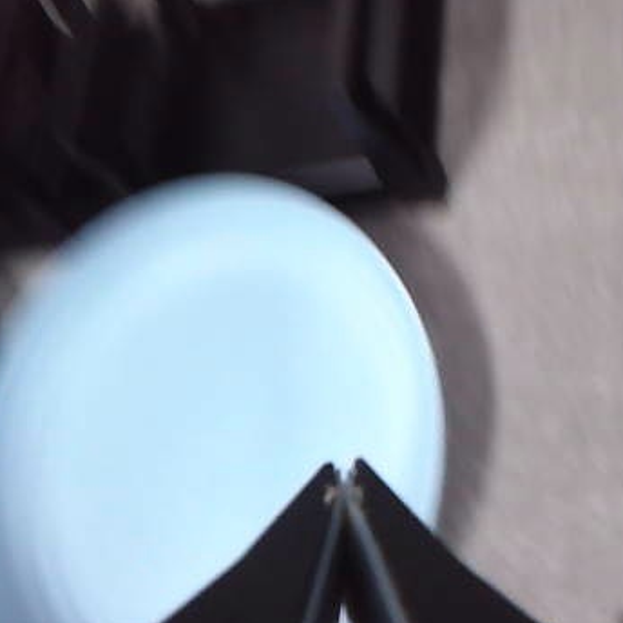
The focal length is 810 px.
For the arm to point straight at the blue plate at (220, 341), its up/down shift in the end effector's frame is 5 cm down.
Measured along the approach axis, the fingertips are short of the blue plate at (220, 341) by 19 cm.
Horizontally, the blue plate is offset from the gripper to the left.
